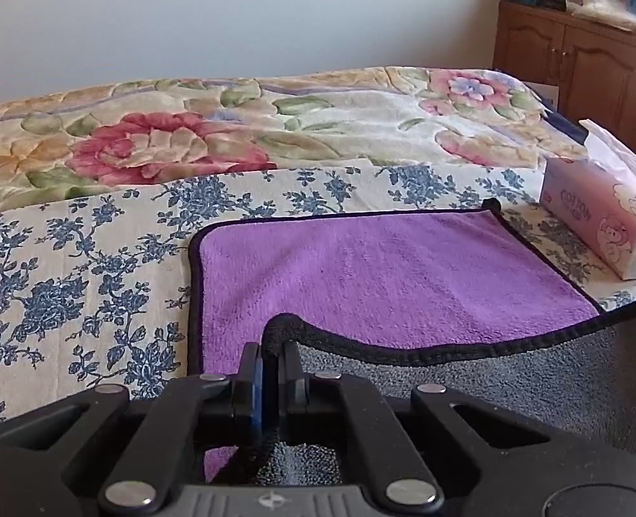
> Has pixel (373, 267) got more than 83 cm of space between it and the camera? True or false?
False
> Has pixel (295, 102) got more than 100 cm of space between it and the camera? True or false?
False
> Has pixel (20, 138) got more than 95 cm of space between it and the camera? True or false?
False
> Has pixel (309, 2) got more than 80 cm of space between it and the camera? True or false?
True
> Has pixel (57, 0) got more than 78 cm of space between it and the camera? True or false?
True
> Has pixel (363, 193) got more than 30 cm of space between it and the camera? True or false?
True
